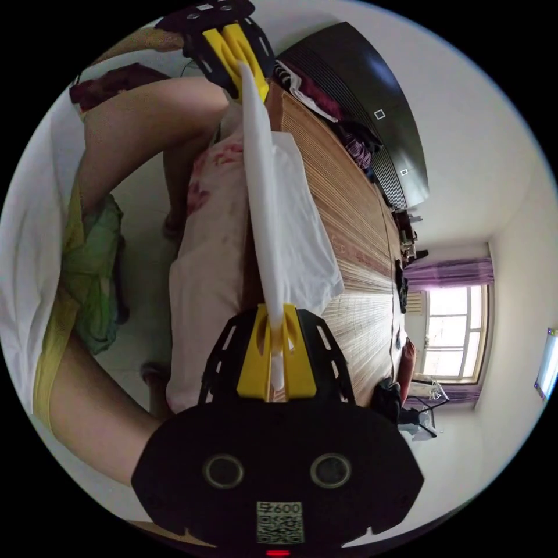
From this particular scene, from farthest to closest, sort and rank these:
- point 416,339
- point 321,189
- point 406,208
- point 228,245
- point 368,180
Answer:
point 416,339 > point 406,208 > point 368,180 > point 321,189 > point 228,245

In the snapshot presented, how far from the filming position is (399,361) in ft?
5.464

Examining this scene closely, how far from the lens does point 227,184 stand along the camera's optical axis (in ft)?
1.247

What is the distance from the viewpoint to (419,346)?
4.638 m

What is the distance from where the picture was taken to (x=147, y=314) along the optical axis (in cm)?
84.1

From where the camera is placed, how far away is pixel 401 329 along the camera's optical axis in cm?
194.4

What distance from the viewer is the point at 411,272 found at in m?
4.889

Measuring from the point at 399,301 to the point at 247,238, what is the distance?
223.6 cm

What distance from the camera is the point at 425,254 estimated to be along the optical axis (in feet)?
15.033

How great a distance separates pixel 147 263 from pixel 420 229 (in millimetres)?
5576

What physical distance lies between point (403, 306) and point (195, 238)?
2.595 metres

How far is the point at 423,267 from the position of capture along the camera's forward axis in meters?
4.575

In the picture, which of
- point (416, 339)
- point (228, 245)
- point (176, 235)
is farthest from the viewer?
point (416, 339)

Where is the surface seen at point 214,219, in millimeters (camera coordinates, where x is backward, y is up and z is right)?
(-373, 171, -162)

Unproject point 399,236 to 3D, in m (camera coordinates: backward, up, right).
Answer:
(-2.659, 1.019, 2.388)

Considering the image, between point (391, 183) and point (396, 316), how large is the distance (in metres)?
2.107

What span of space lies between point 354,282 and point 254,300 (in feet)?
1.915

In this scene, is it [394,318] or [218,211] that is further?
[394,318]

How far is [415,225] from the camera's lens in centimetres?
308.8

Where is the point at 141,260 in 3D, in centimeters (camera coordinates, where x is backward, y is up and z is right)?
(-83.1, 17.7, -88.3)

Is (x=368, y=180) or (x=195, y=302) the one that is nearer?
(x=195, y=302)

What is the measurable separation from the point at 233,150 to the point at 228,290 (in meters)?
0.435

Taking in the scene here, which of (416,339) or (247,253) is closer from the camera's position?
(247,253)
